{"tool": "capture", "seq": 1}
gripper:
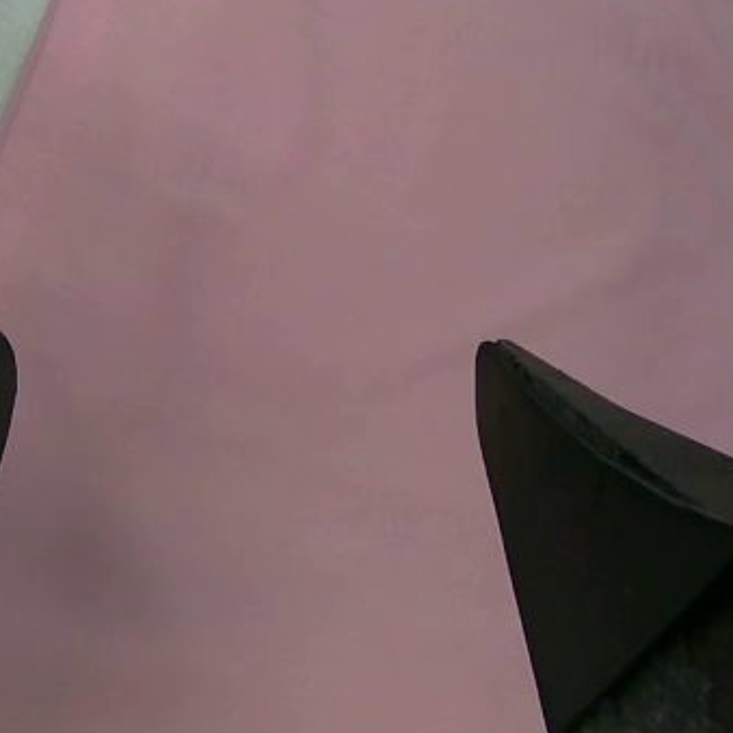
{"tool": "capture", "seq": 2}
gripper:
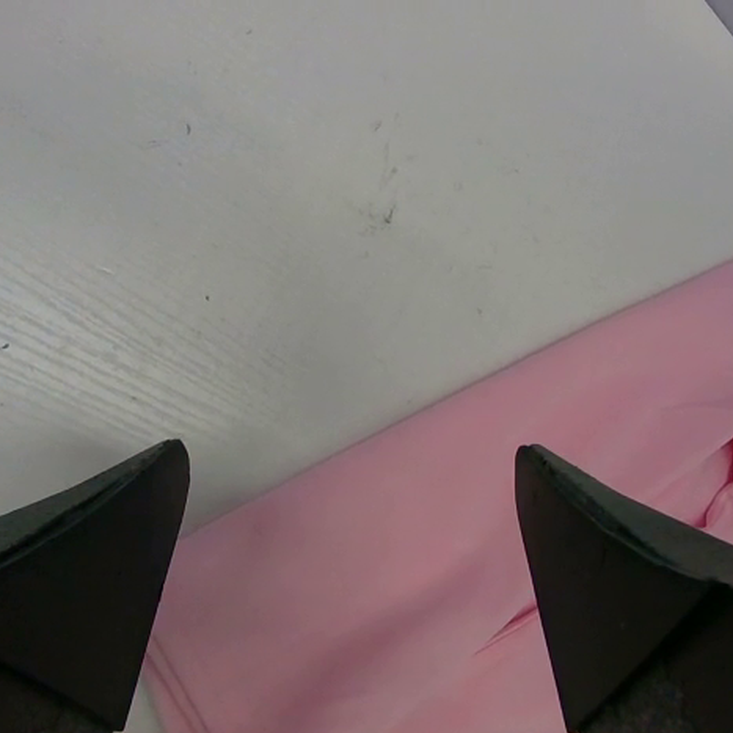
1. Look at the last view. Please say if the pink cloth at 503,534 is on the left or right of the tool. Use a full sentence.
Relative to my fingers, the pink cloth at 503,534 is on my right.
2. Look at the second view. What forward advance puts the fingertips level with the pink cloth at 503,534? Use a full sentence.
The remaining forward travel before the fingers are even with the pink cloth at 503,534 is 6.1 centimetres.
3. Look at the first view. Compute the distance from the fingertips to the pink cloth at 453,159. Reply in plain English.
Distance from the fingertips to the pink cloth at 453,159: 21.1 centimetres.
